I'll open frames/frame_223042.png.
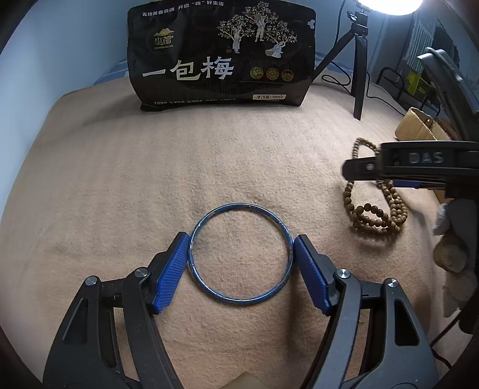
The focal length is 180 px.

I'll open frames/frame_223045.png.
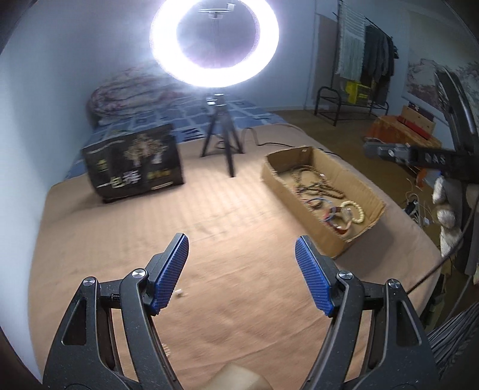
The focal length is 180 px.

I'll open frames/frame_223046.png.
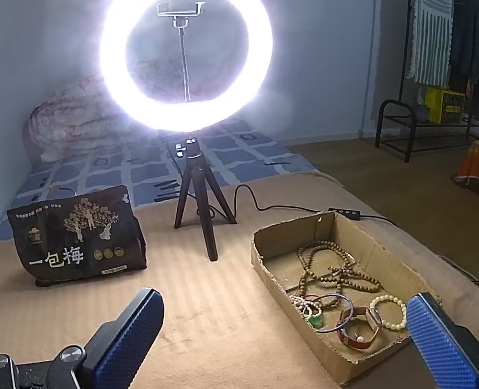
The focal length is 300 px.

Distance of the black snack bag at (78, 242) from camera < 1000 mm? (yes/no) Yes
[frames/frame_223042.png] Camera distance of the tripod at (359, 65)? 210 mm or so.
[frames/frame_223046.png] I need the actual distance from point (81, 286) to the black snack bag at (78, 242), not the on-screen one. 76 mm
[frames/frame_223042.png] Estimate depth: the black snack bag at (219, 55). It's about 175 mm away.
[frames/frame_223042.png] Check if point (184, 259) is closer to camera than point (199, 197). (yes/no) Yes
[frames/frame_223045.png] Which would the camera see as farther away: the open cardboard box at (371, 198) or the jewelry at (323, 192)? the jewelry
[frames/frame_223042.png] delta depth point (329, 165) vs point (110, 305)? That's about 111 mm.
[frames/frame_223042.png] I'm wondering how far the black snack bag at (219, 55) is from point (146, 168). ~153 mm
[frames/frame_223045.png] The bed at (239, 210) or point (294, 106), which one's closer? The bed at (239, 210) is nearer.
